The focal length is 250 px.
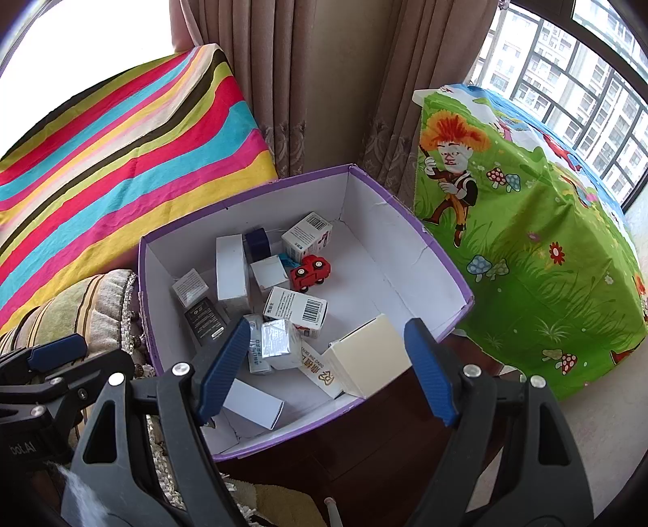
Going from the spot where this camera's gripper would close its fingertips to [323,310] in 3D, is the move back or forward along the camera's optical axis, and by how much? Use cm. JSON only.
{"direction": "forward", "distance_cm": 15.3}

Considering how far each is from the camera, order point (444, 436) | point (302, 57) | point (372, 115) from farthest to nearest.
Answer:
point (372, 115), point (444, 436), point (302, 57)

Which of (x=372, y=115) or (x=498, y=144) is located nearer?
(x=498, y=144)

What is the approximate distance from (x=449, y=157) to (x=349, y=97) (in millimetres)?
541

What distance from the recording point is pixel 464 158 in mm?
358

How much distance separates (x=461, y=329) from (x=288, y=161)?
738 mm

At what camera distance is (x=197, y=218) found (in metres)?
0.258

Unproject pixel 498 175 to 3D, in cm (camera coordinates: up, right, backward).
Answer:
(12.7, 27.8, -32.5)

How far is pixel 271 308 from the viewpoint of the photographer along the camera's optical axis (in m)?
0.276

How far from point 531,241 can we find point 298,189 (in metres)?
0.392

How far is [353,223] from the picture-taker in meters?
0.385

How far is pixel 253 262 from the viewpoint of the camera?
31.5 centimetres

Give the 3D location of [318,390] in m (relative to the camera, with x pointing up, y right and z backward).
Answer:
(-0.158, -0.011, -0.256)

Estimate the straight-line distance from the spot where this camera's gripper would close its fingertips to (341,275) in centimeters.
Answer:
22.8

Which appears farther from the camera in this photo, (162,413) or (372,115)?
(372,115)

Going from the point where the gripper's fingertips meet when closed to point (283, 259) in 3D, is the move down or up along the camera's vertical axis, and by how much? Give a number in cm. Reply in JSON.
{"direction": "up", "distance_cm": 2.8}

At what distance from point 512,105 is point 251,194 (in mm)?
879

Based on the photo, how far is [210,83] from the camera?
1.125ft

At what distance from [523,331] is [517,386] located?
50.8 centimetres

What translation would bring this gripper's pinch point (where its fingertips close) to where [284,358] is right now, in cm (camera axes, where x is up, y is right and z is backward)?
(-7.1, -4.6, -10.9)

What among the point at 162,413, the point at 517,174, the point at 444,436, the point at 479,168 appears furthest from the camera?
the point at 444,436

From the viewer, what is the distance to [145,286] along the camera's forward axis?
0.200 meters

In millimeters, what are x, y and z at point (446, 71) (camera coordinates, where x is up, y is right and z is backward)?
(509, 332, -502)

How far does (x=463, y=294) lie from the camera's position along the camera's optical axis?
0.239 meters

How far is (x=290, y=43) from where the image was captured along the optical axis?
0.467 meters

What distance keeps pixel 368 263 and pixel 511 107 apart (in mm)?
720

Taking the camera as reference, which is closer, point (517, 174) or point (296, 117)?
point (517, 174)
